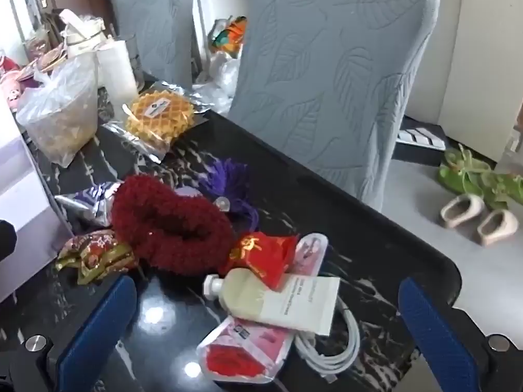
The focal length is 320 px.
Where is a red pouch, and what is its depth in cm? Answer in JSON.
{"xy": [264, 251], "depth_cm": 25.3}
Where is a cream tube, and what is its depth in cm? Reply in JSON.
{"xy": [285, 298], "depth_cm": 22.7}
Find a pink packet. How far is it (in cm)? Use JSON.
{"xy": [246, 350], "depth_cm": 20.8}
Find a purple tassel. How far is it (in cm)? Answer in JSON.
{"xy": [230, 184], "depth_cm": 34.5}
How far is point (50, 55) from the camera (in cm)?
53.8
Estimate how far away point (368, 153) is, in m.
0.54
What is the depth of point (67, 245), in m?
0.26
